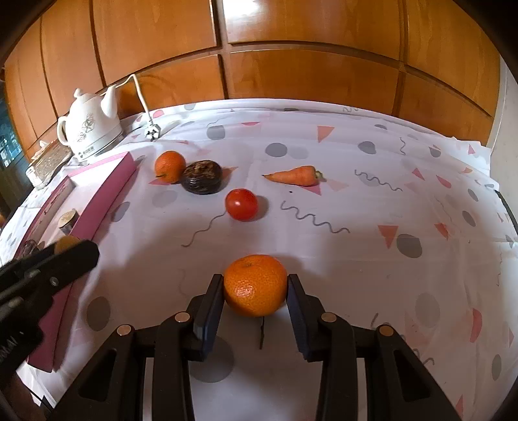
Tell me if the round orange seen at (256, 279) would slide into a 2cm opening without touching the sides.
Nope.
Do you know how wide the round red tomato is?
2.8cm.
In the actual world, the round orange seen at (256, 279) is how far from the round red tomato seen at (240, 202)?
7.9cm.
